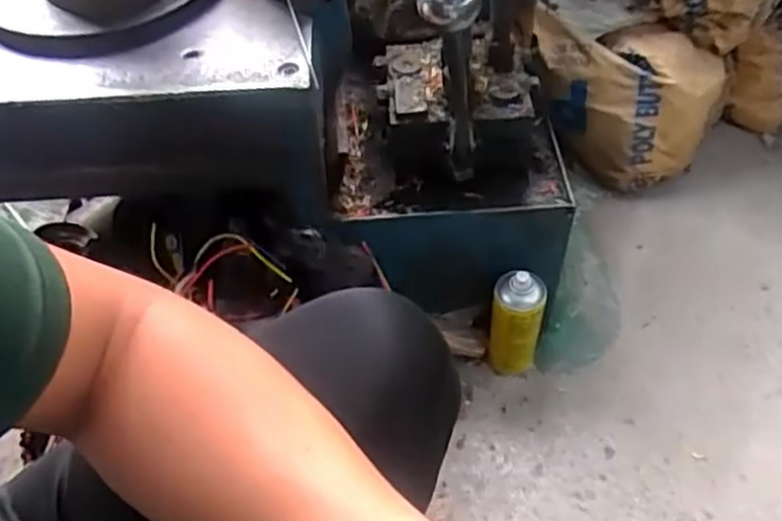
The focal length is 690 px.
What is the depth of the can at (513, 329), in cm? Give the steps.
Edges: (523, 270), (510, 375)
Actual size ≈ 13.7 cm
Size in pixels = √((523 − 510)² + (375 − 270)²) = 106 px
Distance from the camera = focal length × actual size / size in pixels = 690 × 13.7 / 106 = 89.2 cm
